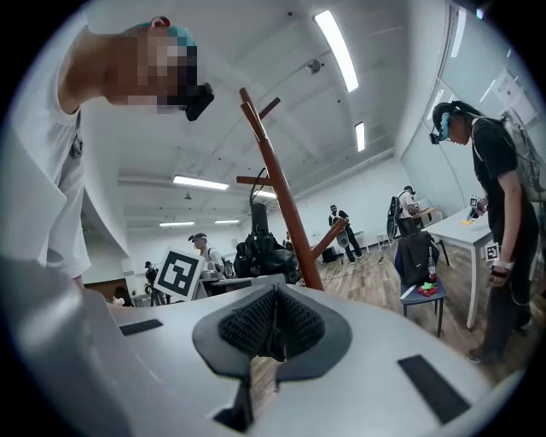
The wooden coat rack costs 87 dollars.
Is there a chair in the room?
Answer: Yes, there is a chair in the room.
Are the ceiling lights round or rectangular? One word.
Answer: Rectangular
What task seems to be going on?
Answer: Recording demonstrations with a hand-held gripper
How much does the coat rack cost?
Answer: The coat rack costs 87 dollars.
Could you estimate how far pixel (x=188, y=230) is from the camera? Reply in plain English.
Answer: 5.37 m from the camera.
